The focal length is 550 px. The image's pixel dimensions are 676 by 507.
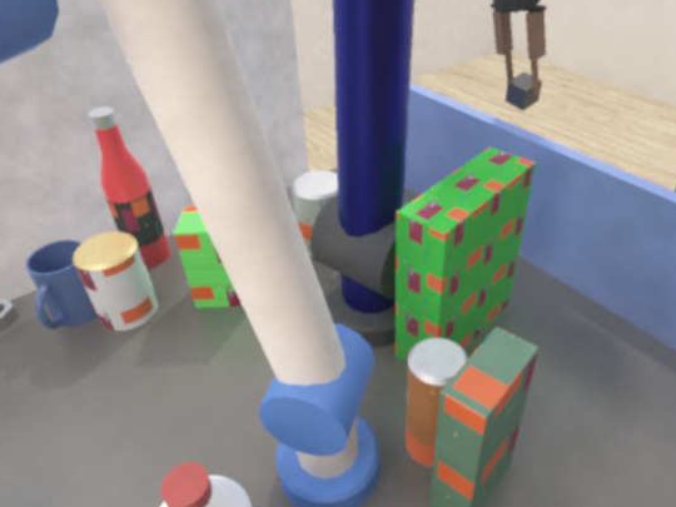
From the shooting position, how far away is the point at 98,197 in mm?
989

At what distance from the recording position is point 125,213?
2.451ft

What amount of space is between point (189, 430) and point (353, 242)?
0.872 feet

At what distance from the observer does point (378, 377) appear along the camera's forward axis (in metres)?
0.63

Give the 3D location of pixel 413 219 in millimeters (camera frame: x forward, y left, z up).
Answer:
(510, -71, 32)

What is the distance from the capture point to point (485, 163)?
0.58m

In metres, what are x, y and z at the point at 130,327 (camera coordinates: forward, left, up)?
(0.704, 0.263, -0.094)

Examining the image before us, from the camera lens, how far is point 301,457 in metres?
0.50

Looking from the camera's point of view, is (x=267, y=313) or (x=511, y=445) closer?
(x=267, y=313)

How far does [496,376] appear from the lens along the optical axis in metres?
0.41

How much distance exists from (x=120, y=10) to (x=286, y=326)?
0.714 ft

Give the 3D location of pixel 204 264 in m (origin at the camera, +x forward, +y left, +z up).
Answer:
(0.688, 0.166, -0.014)

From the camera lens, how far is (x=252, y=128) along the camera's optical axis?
1.052 feet

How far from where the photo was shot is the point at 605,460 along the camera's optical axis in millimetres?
532

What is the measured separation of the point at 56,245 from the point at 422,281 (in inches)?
19.08

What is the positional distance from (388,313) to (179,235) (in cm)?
26.8

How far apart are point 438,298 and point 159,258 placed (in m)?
0.45

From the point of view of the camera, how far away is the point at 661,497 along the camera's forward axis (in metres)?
0.50

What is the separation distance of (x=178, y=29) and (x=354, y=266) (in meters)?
0.36
